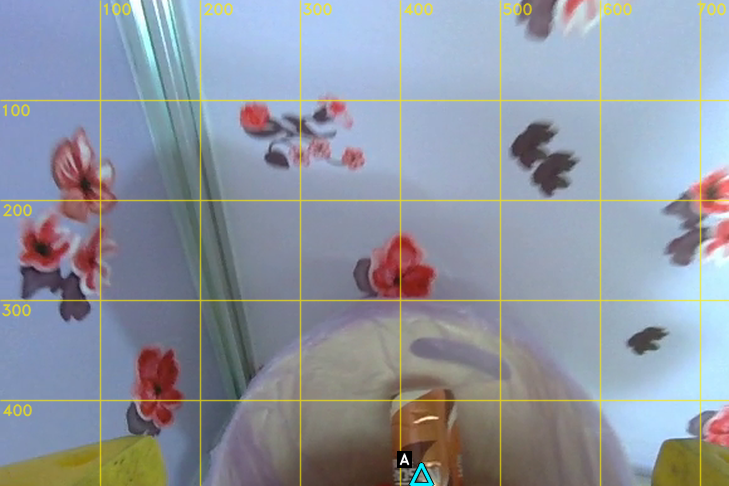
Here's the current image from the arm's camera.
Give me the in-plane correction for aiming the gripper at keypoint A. right by 1.0 cm, then down by 25.4 cm
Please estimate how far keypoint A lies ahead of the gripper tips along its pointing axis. about 19.8 cm
